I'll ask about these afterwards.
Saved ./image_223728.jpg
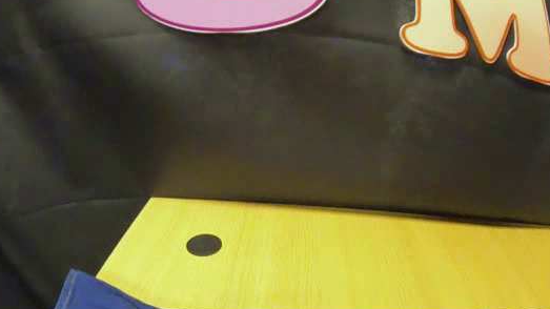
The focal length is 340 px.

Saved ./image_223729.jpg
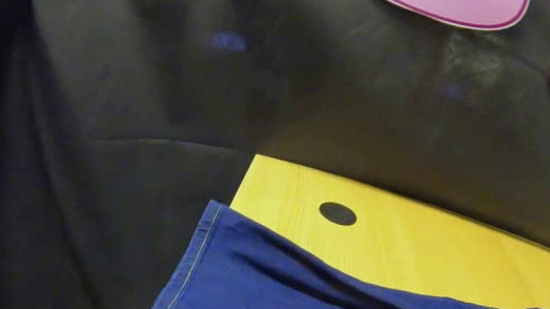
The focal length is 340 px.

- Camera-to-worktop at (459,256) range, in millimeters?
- approx. 427 millimeters
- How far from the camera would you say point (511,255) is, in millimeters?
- approx. 470 millimeters
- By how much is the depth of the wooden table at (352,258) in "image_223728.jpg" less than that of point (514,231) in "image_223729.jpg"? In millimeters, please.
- 78 millimeters
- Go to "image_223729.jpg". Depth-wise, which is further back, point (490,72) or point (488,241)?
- point (488,241)
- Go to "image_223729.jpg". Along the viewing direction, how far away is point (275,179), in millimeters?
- approx. 526 millimeters
